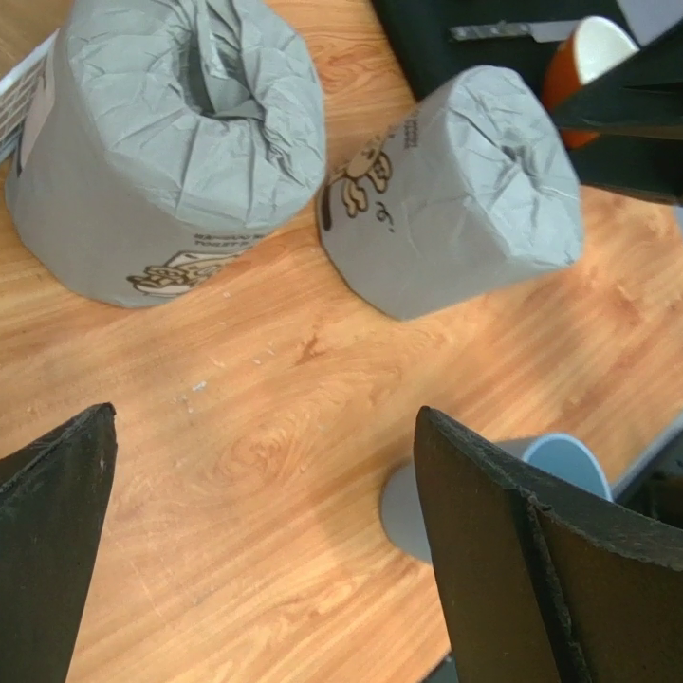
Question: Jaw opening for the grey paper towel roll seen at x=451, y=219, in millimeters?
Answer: Approx. 99 mm

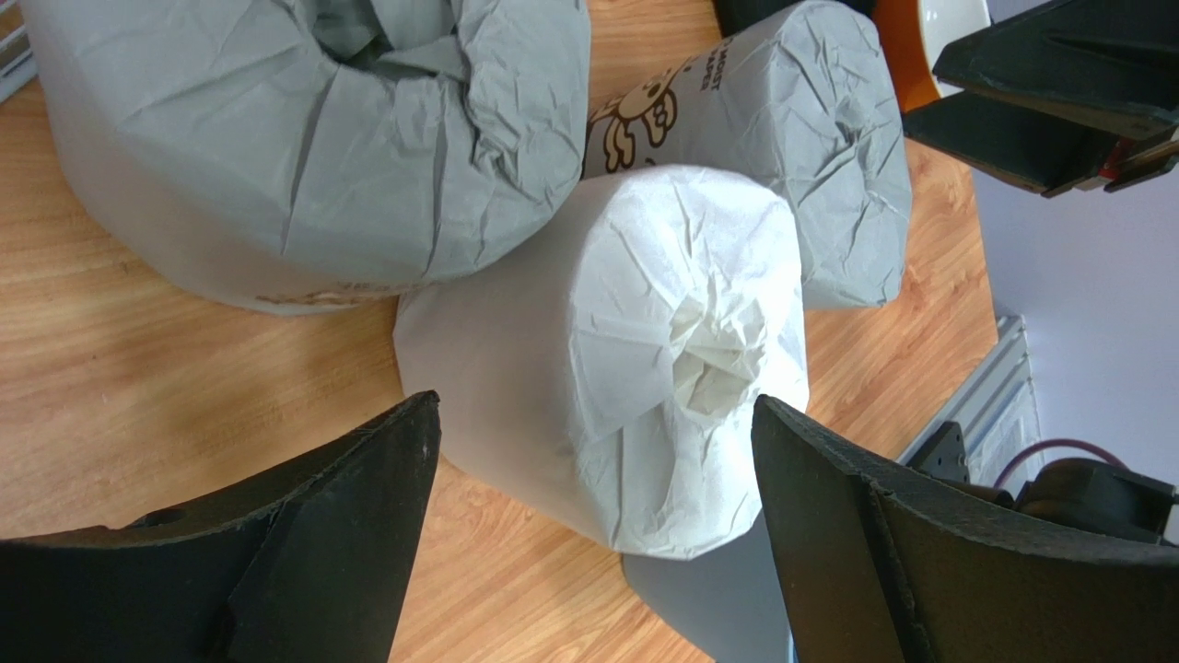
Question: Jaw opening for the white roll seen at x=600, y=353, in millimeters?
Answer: Approx. 94 mm

